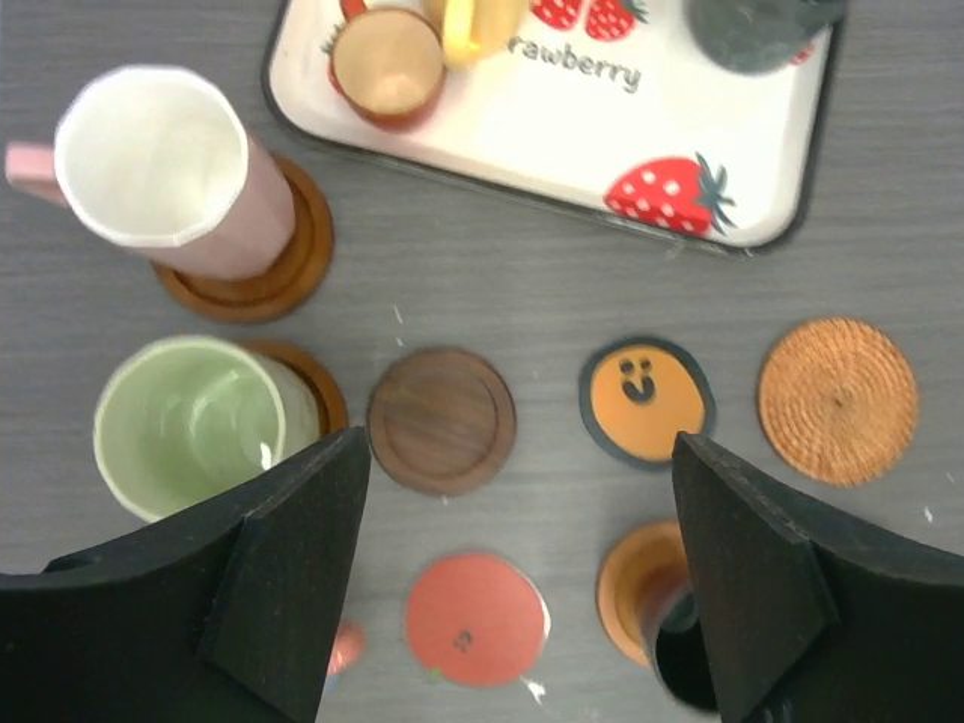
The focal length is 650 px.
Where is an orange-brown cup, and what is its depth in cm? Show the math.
Location: (386, 51)
Edge pixels: (330, 69), (445, 69)
Apparent size = 445 − 330 = 115 px
Real size ≈ 6.3 cm
Distance from the camera = focal length × real size / apparent size = 650 × 6.3 / 115 = 35.6 cm
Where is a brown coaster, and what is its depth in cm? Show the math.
Location: (838, 398)
Edge pixels: (765, 363), (912, 437)
Apparent size = √((912 − 765)² + (437 − 363)²) = 165 px
Real size ≈ 10.9 cm
Distance from the camera = focal length × real size / apparent size = 650 × 10.9 / 165 = 42.9 cm
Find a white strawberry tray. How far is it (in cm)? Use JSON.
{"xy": [598, 119], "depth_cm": 42.5}
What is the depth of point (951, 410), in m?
0.430
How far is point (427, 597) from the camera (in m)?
0.392
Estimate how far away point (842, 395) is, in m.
0.420
